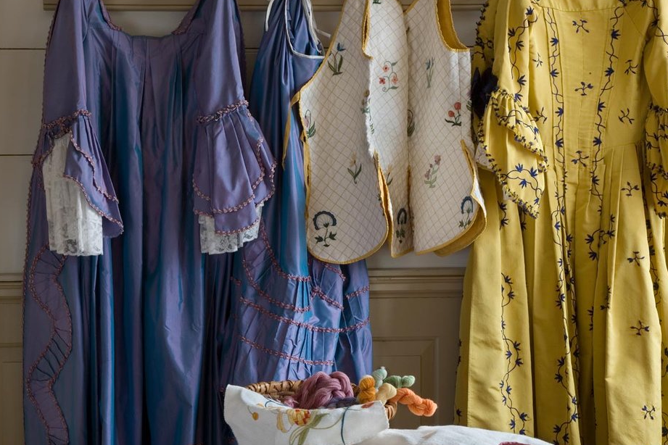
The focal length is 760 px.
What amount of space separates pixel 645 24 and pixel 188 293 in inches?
50.5

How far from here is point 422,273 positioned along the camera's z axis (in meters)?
2.03

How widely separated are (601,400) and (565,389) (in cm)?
10

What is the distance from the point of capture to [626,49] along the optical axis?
1.90m

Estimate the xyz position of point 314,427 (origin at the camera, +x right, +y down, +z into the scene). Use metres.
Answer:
(-0.03, 0.29, 1.09)

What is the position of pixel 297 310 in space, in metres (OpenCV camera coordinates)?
(-0.09, 0.21, 1.80)

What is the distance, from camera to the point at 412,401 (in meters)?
1.18

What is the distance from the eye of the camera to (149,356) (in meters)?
1.86

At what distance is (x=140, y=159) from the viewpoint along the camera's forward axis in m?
1.82

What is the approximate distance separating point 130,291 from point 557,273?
1.04 meters

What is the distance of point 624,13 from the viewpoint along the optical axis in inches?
74.8

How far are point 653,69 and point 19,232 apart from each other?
163cm

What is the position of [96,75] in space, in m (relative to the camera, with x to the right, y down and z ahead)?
(-0.57, -0.35, 1.79)

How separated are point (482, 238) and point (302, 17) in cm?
70

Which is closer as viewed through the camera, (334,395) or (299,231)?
(334,395)

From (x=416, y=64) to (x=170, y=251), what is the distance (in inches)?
30.5

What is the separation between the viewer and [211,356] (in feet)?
6.25

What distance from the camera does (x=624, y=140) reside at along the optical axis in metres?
1.90

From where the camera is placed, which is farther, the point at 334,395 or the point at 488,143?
the point at 488,143

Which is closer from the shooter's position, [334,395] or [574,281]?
[334,395]

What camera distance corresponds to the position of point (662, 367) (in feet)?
6.39
